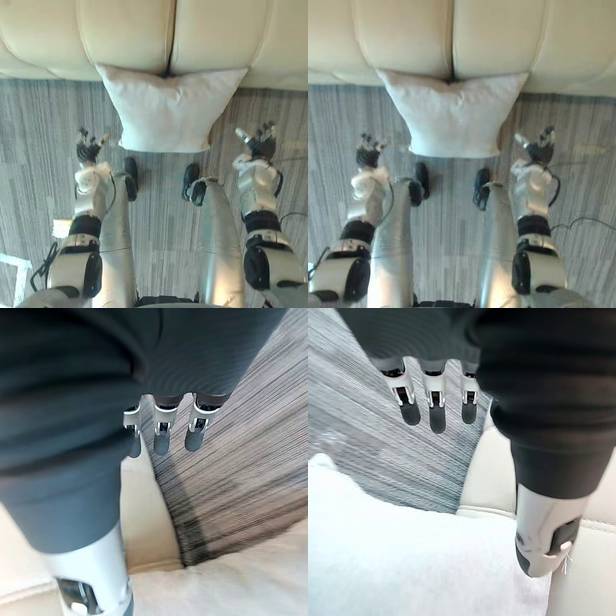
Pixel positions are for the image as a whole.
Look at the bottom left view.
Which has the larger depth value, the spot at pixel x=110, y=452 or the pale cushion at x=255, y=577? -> the pale cushion at x=255, y=577
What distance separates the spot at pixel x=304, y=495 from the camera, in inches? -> roughly 11.4 inches
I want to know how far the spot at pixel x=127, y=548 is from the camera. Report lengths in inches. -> roughly 13.8 inches
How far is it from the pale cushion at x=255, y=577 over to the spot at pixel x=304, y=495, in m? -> roughly 0.165 meters
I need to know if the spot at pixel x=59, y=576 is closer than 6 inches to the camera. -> yep
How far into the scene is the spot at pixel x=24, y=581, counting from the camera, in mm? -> roughly 204 millimeters
